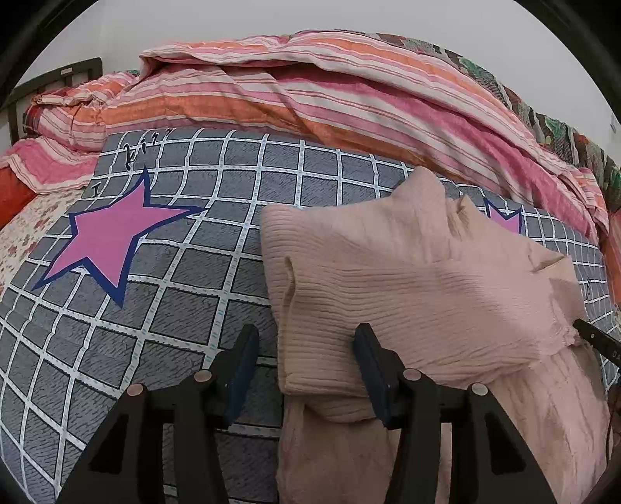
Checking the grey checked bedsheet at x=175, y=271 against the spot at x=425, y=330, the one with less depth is the spot at x=425, y=330.
